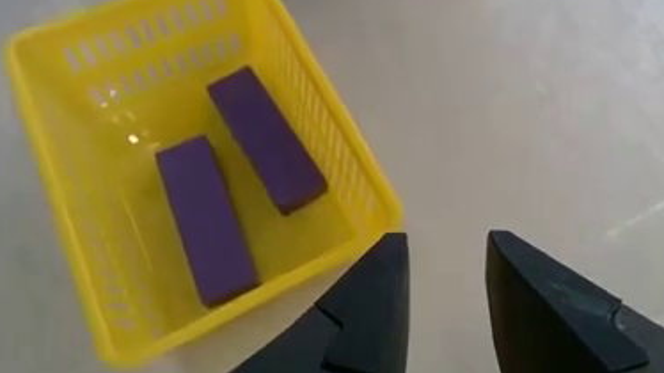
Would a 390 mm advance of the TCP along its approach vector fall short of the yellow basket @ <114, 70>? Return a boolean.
false
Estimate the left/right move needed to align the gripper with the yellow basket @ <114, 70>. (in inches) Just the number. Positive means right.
-5.8
